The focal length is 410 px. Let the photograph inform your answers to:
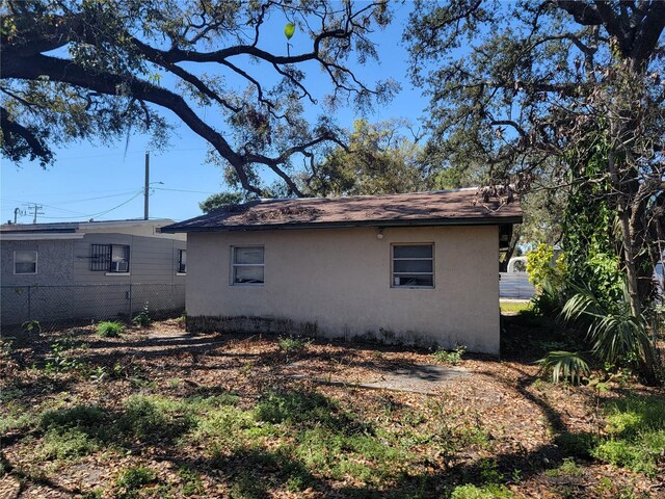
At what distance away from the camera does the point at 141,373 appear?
22.5 feet

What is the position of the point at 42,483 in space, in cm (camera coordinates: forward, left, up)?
(354, 250, -201)

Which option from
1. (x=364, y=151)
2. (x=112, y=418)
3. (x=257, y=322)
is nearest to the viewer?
(x=112, y=418)

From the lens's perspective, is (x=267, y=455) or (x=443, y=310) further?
(x=443, y=310)

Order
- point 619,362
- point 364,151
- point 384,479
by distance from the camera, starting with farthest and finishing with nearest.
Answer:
point 364,151 → point 619,362 → point 384,479

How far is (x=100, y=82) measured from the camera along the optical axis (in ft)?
32.3

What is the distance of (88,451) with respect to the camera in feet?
13.4

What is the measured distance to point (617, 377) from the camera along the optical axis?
255 inches

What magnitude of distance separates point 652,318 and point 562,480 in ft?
13.8

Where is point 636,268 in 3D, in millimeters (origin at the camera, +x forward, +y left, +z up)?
(7844, -5781, -366)

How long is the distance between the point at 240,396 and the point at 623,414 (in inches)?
187

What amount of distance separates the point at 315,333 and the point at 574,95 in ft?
23.9

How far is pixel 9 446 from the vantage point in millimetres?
4250

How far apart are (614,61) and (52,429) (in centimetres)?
938

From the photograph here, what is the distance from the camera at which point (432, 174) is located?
1761 cm

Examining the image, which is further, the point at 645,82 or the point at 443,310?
the point at 443,310

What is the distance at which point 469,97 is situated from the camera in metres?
13.7

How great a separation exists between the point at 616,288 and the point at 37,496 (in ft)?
29.1

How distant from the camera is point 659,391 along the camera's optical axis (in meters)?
5.95

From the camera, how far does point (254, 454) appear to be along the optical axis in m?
4.00

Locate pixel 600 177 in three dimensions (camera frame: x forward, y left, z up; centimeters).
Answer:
(796, -517, 139)

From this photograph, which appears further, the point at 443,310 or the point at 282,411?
the point at 443,310

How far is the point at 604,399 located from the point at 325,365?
14.0ft
